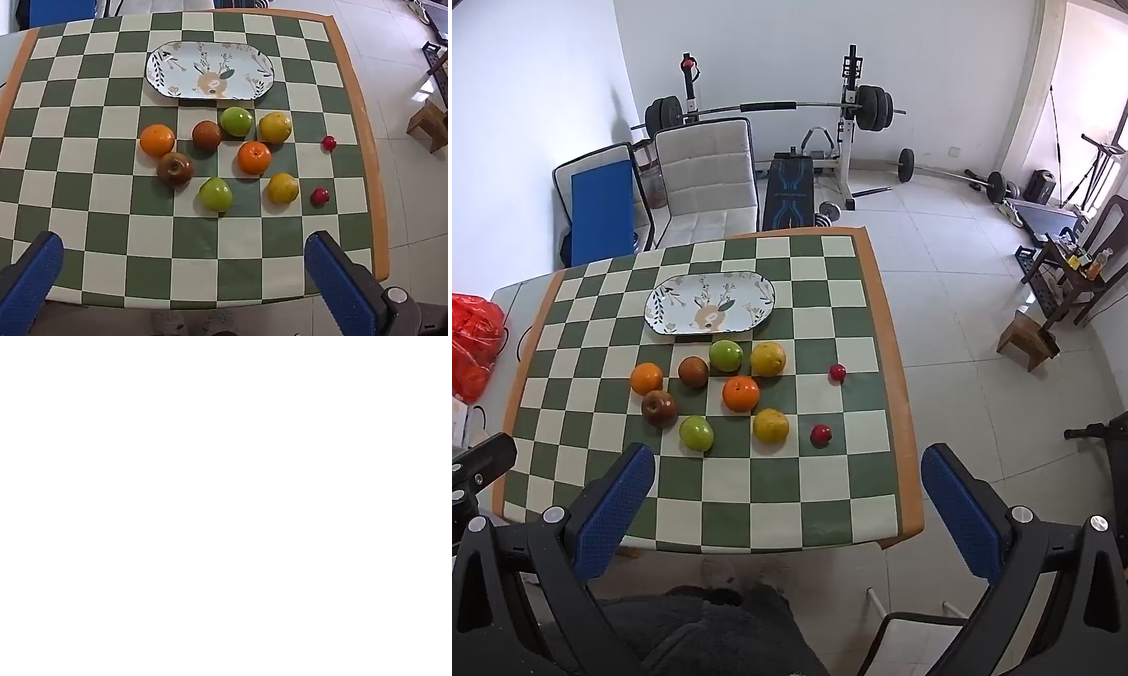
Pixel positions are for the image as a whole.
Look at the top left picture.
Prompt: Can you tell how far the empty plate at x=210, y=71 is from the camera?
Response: 62.9 cm

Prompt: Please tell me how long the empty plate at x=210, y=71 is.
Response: 28.5 cm

